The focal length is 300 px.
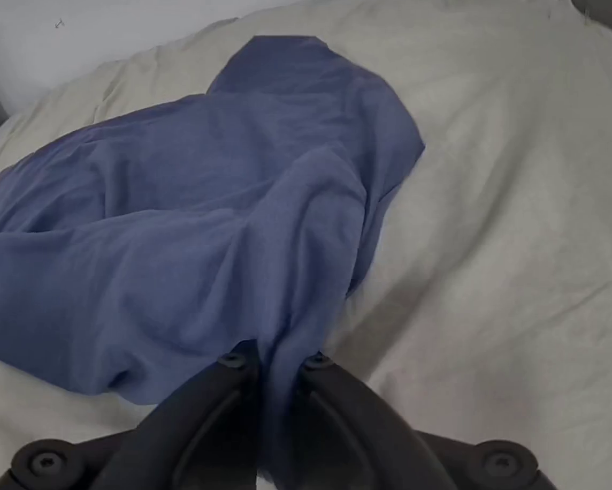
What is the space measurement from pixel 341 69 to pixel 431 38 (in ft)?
0.603

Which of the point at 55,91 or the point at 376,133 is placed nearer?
the point at 376,133

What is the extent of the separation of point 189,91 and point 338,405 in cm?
42.3

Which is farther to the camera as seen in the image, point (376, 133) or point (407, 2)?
point (407, 2)

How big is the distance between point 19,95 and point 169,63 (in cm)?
118.8

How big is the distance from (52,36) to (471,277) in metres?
1.486

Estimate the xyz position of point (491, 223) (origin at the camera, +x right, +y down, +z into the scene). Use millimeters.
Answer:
(113, -10, 164)

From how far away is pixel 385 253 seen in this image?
170 millimetres

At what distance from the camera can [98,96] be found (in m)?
0.486

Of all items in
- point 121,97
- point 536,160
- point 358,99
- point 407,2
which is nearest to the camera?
point 536,160

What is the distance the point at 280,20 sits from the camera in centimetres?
57.1

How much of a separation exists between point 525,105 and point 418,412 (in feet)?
0.875

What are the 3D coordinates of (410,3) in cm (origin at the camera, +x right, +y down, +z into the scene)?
(24.4, -51.1, 49.7)

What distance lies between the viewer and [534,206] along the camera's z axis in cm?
16.2

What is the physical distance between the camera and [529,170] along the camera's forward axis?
17.8 centimetres

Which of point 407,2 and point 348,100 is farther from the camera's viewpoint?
point 407,2

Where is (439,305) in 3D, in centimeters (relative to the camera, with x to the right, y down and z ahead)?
(6.7, 3.1, 14.4)

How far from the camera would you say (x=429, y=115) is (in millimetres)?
229

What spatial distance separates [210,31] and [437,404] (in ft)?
2.962

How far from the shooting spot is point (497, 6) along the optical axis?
1.365ft

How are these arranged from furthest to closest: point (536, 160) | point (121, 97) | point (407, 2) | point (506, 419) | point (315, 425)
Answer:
point (407, 2) > point (121, 97) > point (536, 160) > point (506, 419) > point (315, 425)

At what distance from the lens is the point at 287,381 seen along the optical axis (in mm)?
91

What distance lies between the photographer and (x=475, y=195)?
6.98 inches
